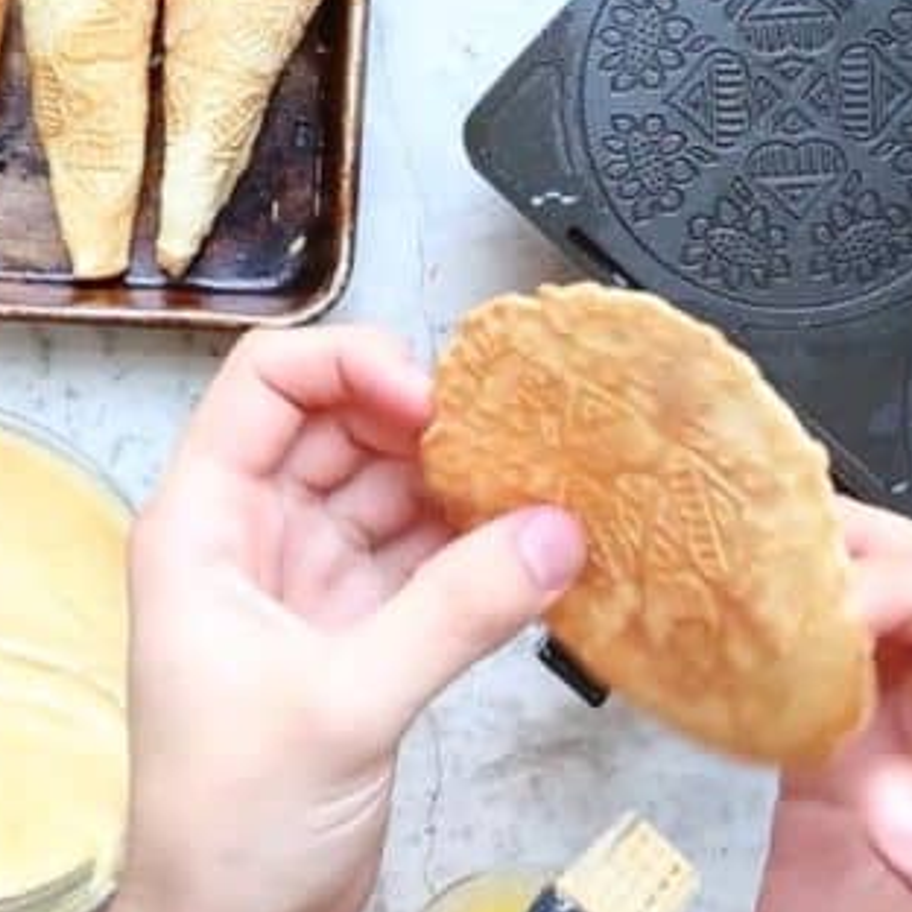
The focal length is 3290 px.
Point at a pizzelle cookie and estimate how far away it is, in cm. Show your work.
Pixel: (662, 513)
Opposite edges: (492, 302), (843, 741)
Size in the image = sqrt((843 - 492)^2 + (741 - 302)^2) = 562 px
Physical size: about 12.4 cm
Distance from the camera = focal length * physical size / size in the image = 3290 * 12.4 / 562 = 72.6 cm
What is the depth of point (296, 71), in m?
0.920
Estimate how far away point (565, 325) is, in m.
0.724
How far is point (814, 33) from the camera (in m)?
0.864
